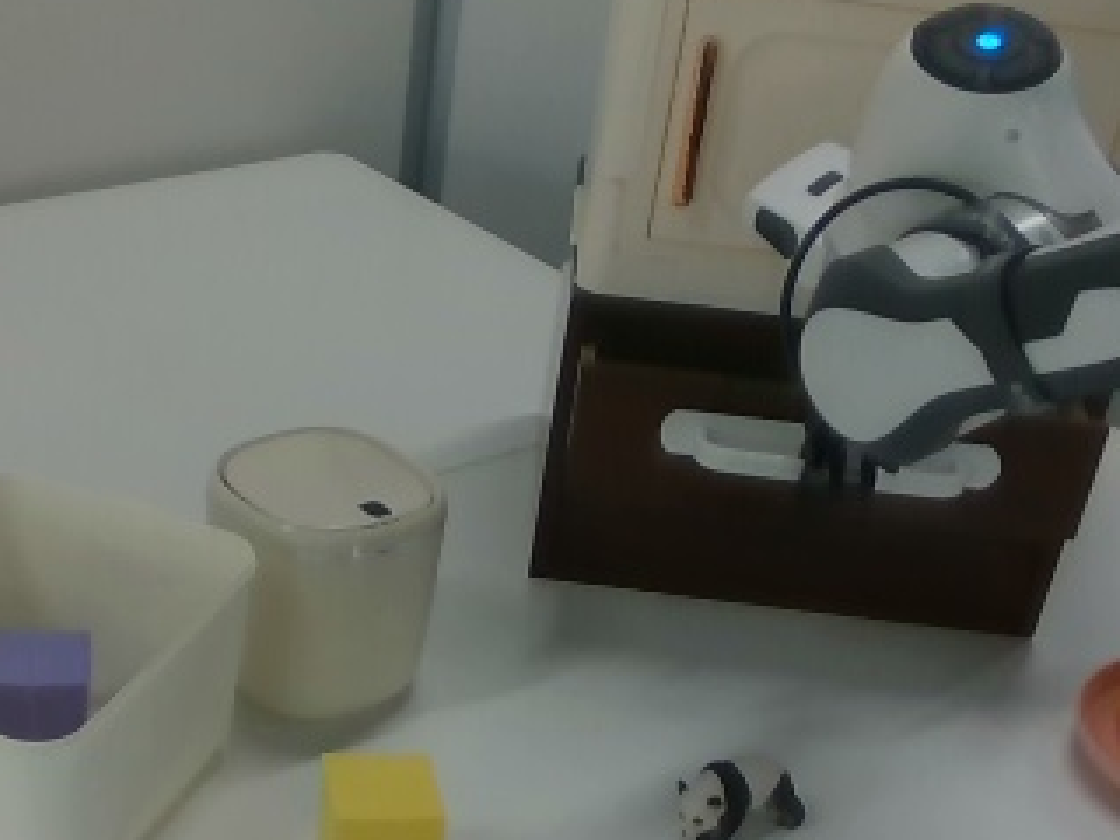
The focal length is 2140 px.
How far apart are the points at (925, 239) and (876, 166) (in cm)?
7.1
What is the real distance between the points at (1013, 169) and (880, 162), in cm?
6.8
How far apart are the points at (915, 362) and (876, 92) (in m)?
0.16
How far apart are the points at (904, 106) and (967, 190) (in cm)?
5.1
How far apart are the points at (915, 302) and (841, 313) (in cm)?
4.4
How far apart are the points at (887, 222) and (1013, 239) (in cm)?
9.2
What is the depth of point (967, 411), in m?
0.93
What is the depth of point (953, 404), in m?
0.94
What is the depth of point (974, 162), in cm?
99.4
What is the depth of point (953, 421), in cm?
95.1
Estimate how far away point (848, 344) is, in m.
0.97
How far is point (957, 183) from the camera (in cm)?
100.7
